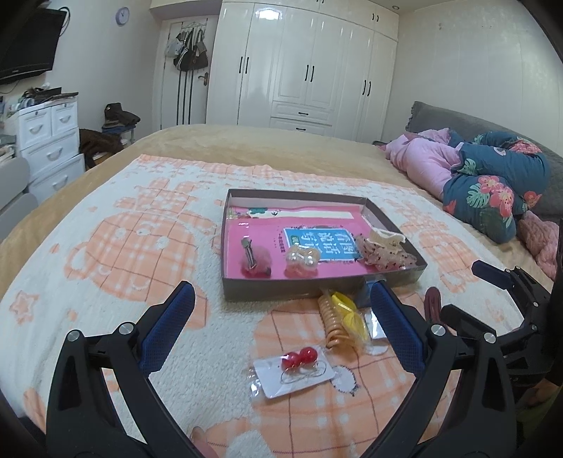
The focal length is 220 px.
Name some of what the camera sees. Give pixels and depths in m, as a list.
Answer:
- peach-and-white blanket (123,254): 0.251 m
- shallow dark box (282,294): 0.241 m
- pink pompom clip (254,259): 0.263 m
- white card (298,357): 0.163 m

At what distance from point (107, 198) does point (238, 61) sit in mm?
2491

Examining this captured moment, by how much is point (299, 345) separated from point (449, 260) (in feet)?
1.245

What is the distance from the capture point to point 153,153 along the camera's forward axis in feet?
2.237

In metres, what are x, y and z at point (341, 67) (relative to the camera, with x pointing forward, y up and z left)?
(2.143, 1.978, -0.762)

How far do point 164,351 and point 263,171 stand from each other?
1.850ft

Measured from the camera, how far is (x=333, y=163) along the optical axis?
0.865 metres

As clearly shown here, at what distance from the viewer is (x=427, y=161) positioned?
2.548 feet

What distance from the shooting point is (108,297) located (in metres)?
0.186

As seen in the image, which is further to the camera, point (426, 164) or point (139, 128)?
point (139, 128)

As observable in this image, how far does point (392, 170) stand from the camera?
1.032 meters

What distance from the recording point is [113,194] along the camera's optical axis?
379mm

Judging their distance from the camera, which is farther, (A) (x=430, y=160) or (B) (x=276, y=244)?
(A) (x=430, y=160)

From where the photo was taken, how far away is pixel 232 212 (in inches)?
15.55

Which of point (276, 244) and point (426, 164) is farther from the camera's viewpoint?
point (426, 164)

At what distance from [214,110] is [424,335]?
2.781 m

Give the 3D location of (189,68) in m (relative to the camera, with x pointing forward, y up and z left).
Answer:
(2.234, 2.168, 1.274)

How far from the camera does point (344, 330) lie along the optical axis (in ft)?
0.634
